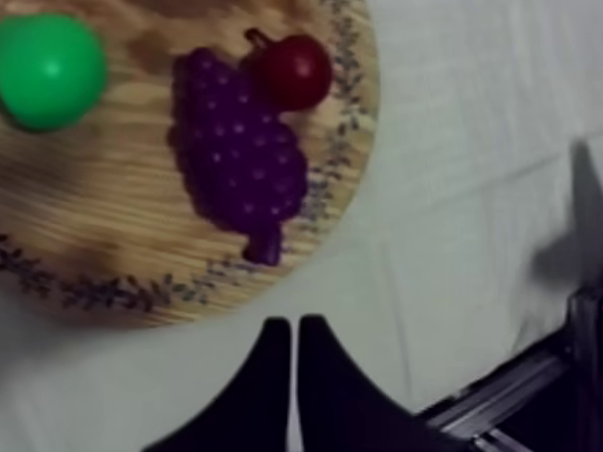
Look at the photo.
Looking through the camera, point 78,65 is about 26 cm away.
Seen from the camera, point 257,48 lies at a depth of 35 cm.
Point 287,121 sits 35 cm from the camera.
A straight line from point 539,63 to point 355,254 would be 25 cm long.
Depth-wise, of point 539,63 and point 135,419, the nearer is point 135,419.
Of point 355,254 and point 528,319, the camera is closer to point 355,254.
